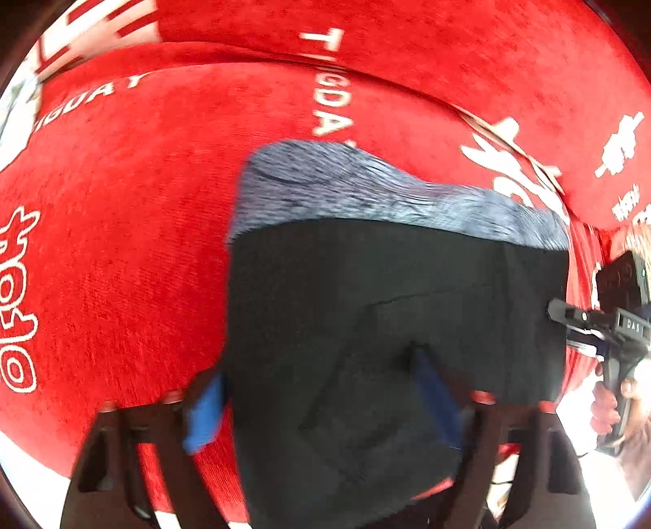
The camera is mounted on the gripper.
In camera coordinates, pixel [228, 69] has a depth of 17 centimetres.
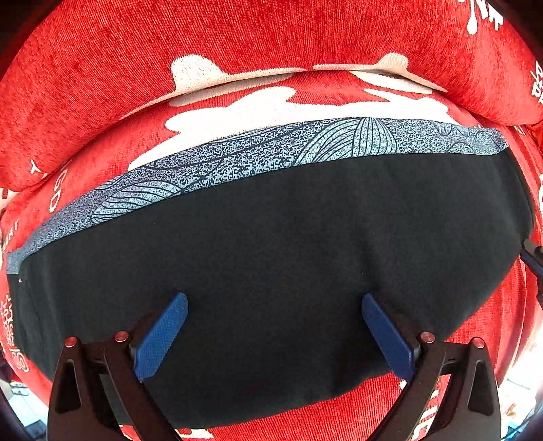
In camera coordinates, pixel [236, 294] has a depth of 12 centimetres.
